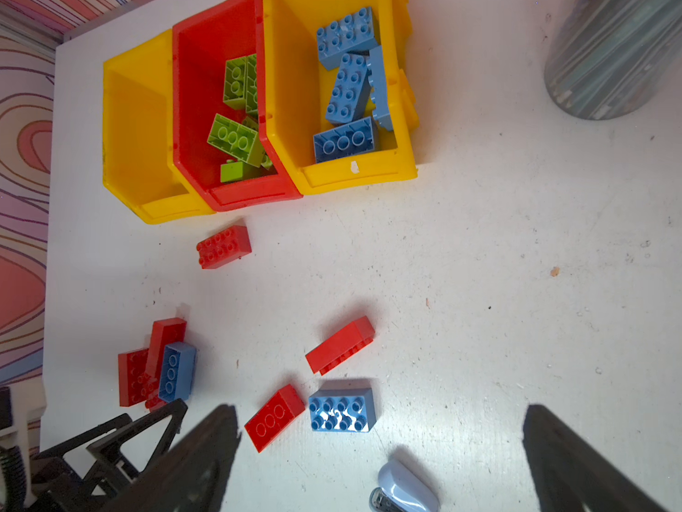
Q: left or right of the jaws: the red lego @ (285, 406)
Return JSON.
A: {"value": "left"}
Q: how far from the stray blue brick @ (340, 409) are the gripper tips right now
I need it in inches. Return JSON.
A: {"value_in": 9.0}
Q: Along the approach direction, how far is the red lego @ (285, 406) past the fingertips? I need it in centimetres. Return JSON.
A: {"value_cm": 15.9}
